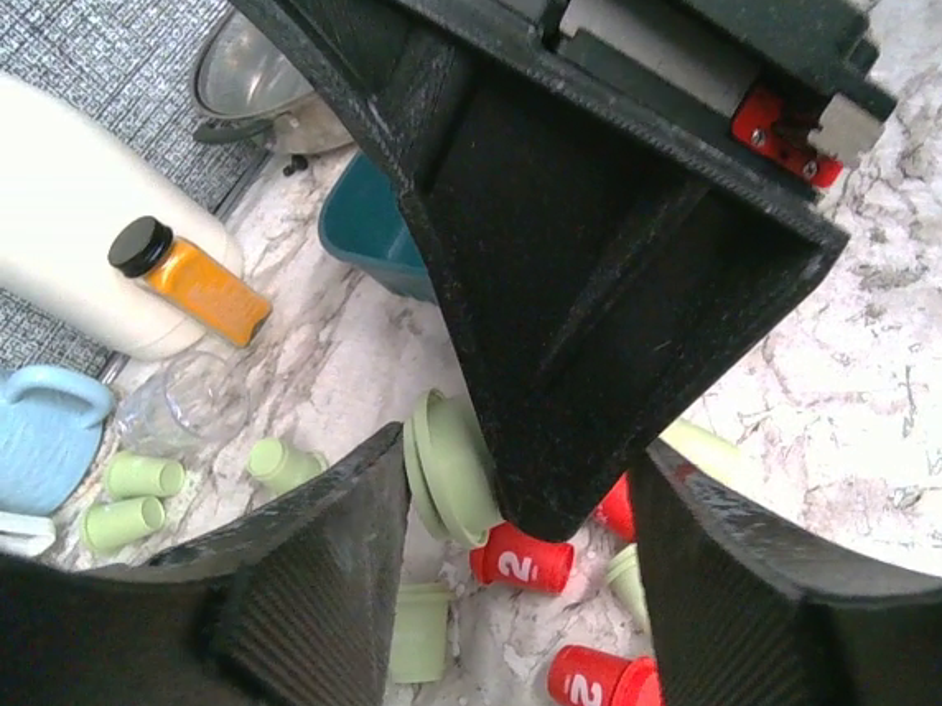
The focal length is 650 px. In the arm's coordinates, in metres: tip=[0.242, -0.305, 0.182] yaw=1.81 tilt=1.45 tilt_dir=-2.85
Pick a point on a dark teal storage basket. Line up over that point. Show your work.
Dark teal storage basket: pixel (364, 231)
Going straight down, the gripper lands at: (662, 595)
Gap right in the image ≈ -0.171 m
Gap up in the image ≈ 0.251 m
Image right, in the arm's axes = (cos(yaw), sin(yaw)) = (cos(1.81), sin(1.81)) = (-0.237, 0.972)
Image up, in the arm's axes = (-sin(yaw), cos(yaw)) = (-0.972, -0.237)
Move = gap right × image right + gap up × image up = -0.171 × (-0.237, 0.972) + 0.251 × (-0.972, -0.237) = (-0.203, -0.226) m
Target = tip + move = (0.242, -0.305) + (-0.203, -0.226) = (0.039, -0.531) m
Distance to move = √((-0.203)² + (-0.226)²) = 0.304 m
Lined up already (within 0.02 m)? 0.304 ≥ 0.02, so no
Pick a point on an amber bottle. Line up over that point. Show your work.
Amber bottle: pixel (177, 269)
Going straight down, the gripper lands at: (662, 595)
Gap right in the image ≈ -0.286 m
Gap up in the image ≈ 0.218 m
Image right, in the arm's axes = (cos(yaw), sin(yaw)) = (cos(1.81), sin(1.81)) = (-0.237, 0.972)
Image up, in the arm's axes = (-sin(yaw), cos(yaw)) = (-0.972, -0.237)
Move = gap right × image right + gap up × image up = -0.286 × (-0.237, 0.972) + 0.218 × (-0.972, -0.237) = (-0.144, -0.330) m
Target = tip + move = (0.242, -0.305) + (-0.144, -0.330) = (0.098, -0.635) m
Distance to move = √((-0.144)² + (-0.330)²) = 0.360 m
Lined up already (within 0.02 m)? 0.360 ≥ 0.02, so no
